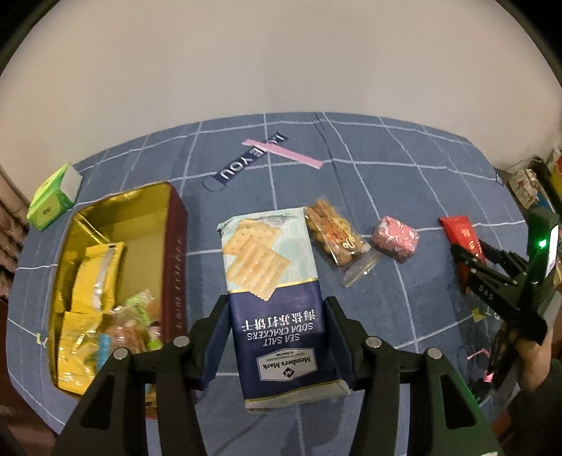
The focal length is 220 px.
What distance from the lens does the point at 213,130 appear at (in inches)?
13.61

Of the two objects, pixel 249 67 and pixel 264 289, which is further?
pixel 249 67

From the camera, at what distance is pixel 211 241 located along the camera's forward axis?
0.751 feet

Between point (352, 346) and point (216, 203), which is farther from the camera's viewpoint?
point (216, 203)

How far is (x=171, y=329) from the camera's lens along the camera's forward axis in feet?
0.489

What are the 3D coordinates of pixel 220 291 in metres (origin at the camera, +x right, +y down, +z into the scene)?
(-0.055, 0.048, 0.201)

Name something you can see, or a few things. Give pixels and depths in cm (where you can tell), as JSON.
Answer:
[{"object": "blue-and-white soda cracker pack", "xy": [274, 295], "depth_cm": 11.0}, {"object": "pink wrapped block", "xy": [395, 237], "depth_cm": 19.9}, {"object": "open gold toffee tin", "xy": [174, 246], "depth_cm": 19.3}, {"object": "green box", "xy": [53, 200]}]

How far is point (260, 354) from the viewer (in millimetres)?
97

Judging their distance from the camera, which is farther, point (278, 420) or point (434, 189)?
point (434, 189)

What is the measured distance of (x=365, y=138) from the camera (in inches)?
12.77

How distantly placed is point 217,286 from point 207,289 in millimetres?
12

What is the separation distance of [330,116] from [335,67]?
105mm

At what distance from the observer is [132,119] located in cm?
32.7

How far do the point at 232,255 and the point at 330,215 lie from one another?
13.2 cm

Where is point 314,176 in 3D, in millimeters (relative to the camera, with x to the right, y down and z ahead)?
(50, -85, 274)

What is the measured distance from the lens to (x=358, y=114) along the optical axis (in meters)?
0.373

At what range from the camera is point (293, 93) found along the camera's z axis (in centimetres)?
33.8

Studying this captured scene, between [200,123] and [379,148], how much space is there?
338 millimetres
